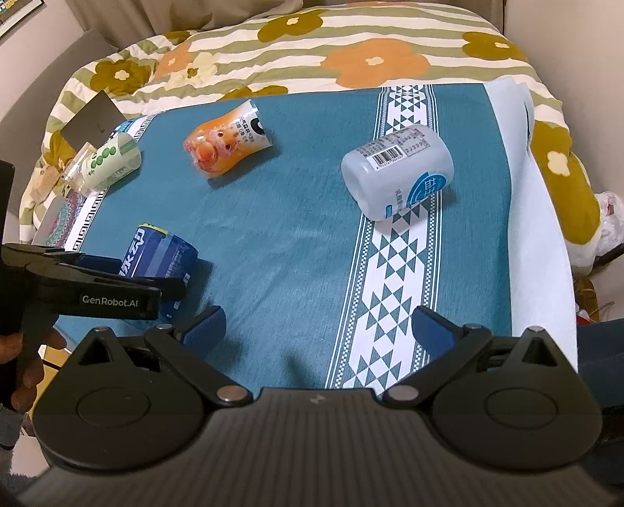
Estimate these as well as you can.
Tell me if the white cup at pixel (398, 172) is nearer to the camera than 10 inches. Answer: yes
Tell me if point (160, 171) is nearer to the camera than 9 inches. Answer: no
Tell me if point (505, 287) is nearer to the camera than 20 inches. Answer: yes
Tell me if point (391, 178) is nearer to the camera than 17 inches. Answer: yes
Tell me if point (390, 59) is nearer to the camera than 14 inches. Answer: no
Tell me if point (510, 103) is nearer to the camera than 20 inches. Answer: yes
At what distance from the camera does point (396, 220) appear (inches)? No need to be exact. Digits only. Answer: 10
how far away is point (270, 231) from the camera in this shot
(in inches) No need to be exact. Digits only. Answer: 10
